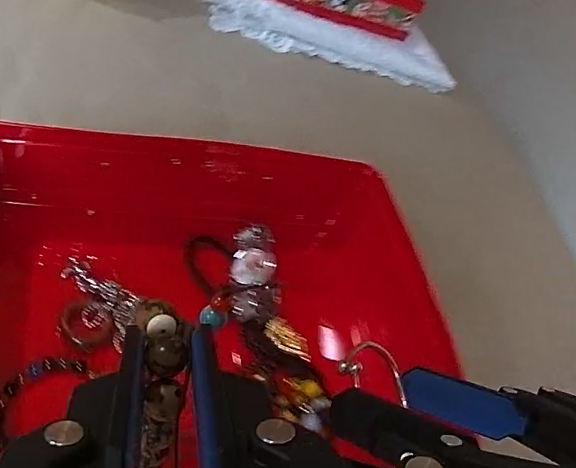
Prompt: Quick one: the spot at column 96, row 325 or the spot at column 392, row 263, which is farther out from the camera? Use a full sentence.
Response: Between the spot at column 392, row 263 and the spot at column 96, row 325, the more distant from the lens is the spot at column 392, row 263.

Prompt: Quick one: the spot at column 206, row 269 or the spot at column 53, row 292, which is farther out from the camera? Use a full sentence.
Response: Between the spot at column 53, row 292 and the spot at column 206, row 269, the more distant from the lens is the spot at column 206, row 269.

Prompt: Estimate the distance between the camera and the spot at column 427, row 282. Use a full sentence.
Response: The distance from the camera to the spot at column 427, row 282 is 11 inches.

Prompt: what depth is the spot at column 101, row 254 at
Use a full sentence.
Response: The spot at column 101, row 254 sits 11 inches from the camera.

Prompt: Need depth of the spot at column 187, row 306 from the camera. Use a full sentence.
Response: The picture puts the spot at column 187, row 306 at a depth of 11 inches.

